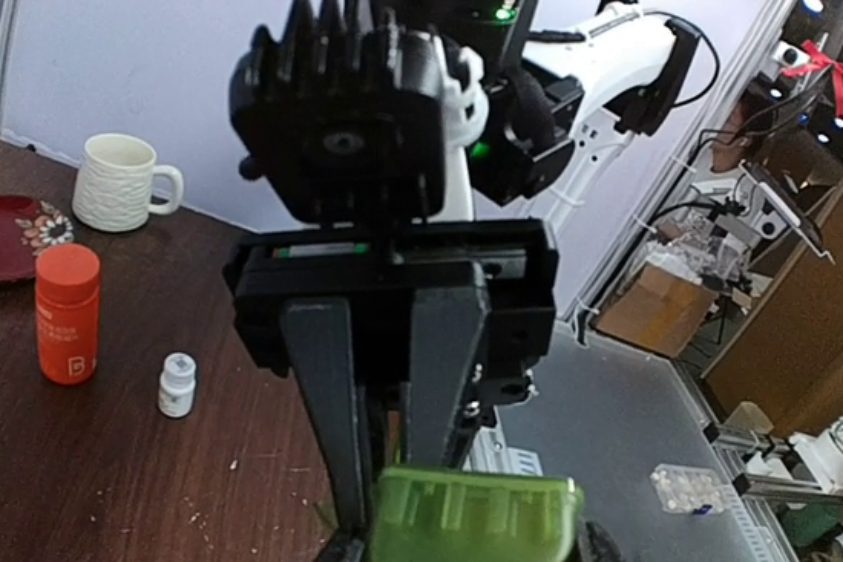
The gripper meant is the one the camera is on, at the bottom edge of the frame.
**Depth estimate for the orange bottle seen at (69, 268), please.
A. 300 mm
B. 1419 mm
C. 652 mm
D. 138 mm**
A

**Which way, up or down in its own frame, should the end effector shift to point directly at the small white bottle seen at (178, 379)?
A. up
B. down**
B

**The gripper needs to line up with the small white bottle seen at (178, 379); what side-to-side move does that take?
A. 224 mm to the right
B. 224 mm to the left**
B

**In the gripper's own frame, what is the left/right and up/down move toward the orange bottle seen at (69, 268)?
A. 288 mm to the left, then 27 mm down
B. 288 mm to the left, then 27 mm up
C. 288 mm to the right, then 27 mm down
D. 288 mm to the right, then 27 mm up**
A

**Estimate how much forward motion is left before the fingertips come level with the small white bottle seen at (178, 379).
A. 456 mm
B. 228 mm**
B

